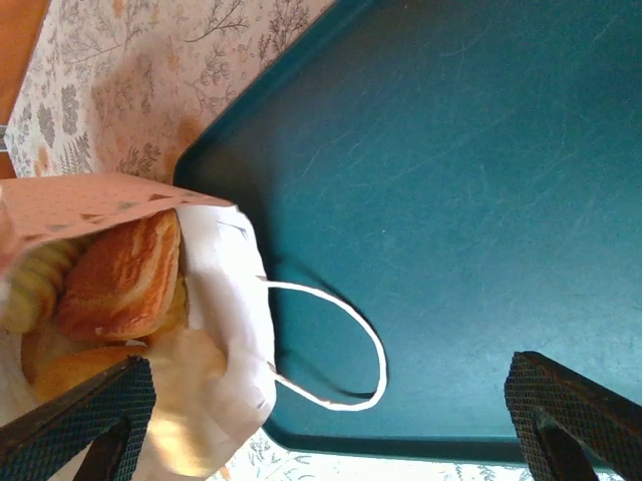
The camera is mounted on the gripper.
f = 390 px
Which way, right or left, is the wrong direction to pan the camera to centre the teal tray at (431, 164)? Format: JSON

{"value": "left"}

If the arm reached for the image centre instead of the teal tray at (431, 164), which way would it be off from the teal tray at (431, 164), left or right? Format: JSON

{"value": "left"}

